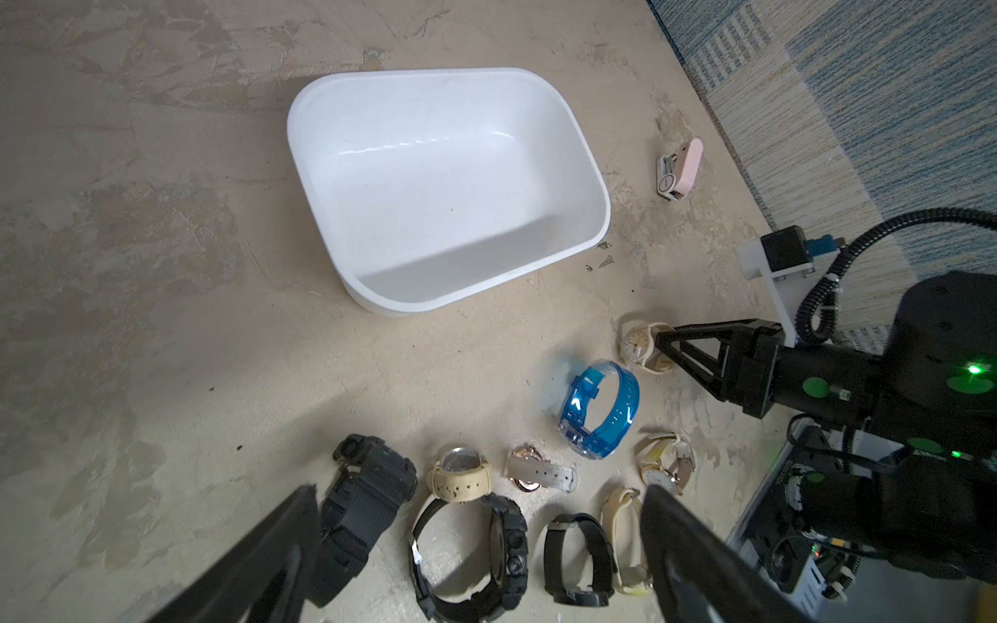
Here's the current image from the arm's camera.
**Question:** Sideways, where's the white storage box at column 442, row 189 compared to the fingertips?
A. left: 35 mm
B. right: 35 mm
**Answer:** A.

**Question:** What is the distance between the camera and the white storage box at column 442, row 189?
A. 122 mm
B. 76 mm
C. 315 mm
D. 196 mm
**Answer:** C.

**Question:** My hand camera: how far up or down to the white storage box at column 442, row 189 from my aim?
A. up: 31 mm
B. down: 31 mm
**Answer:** A.

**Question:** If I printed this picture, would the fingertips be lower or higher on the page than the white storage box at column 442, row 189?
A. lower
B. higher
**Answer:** A.

